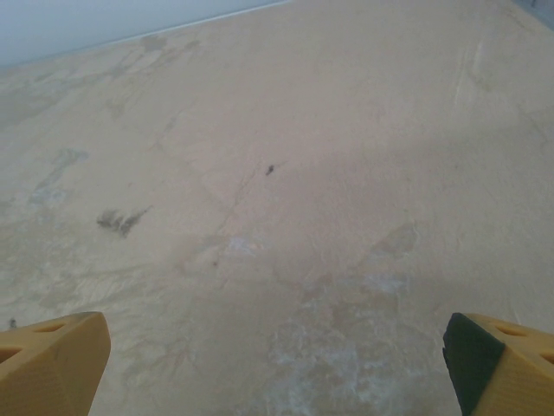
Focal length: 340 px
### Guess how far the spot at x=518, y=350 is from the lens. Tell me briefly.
Roughly 0.070 m.

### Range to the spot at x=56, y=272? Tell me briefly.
The camera is 0.195 m from the spot at x=56, y=272.

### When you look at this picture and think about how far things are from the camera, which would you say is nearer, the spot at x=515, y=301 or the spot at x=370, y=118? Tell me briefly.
The spot at x=515, y=301, I think.

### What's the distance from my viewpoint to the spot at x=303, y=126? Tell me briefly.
It's 0.235 m away.

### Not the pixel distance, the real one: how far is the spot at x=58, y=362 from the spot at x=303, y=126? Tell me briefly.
Roughly 0.196 m.

